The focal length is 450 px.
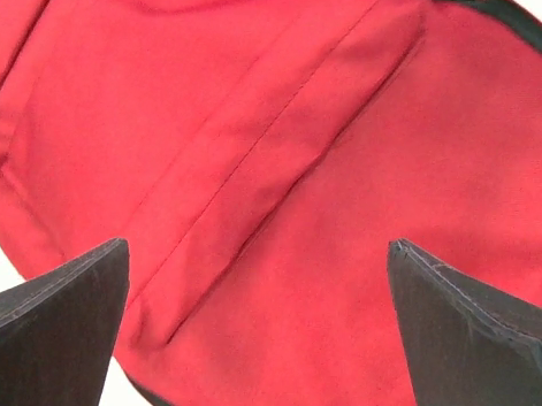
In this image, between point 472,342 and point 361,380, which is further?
point 361,380

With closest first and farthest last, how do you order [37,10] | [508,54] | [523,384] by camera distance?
[523,384]
[508,54]
[37,10]

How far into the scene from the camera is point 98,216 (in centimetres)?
25.3

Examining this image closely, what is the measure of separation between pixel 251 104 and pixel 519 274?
16.7 cm

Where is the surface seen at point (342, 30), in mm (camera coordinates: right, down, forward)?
(34, -83, 212)

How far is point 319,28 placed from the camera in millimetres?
214

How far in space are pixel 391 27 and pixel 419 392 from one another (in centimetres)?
16.4

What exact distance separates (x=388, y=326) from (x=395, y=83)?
0.426 feet

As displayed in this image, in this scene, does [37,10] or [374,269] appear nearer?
[374,269]

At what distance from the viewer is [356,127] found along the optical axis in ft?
0.766

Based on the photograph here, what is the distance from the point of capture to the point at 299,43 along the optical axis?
0.707 feet

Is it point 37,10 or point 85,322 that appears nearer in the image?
point 85,322

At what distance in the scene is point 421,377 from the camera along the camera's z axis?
0.117 metres

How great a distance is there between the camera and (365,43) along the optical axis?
0.213 m

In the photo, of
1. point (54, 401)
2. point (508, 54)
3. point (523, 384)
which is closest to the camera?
point (523, 384)

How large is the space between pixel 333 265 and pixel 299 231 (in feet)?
0.084

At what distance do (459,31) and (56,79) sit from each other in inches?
9.29

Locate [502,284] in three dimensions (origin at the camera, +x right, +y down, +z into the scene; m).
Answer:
(0.124, 0.044, 0.239)

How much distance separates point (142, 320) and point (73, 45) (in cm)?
16.5

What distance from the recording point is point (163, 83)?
0.231 m

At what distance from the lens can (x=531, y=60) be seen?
23.1 centimetres

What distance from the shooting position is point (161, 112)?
0.232m

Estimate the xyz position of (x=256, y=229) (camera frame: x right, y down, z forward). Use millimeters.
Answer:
(-8, 14, 241)
